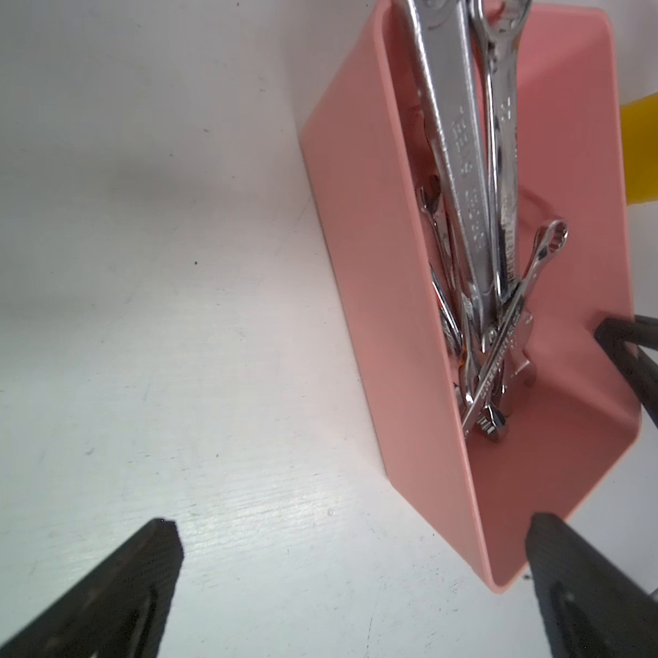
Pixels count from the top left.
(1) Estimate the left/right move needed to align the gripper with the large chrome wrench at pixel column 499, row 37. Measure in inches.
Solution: Approximately 2.2 in to the right.
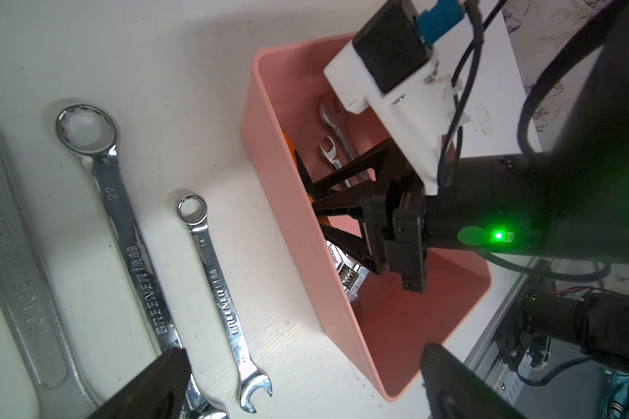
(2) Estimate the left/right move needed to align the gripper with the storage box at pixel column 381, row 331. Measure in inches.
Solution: Approximately 2.7 in to the right.
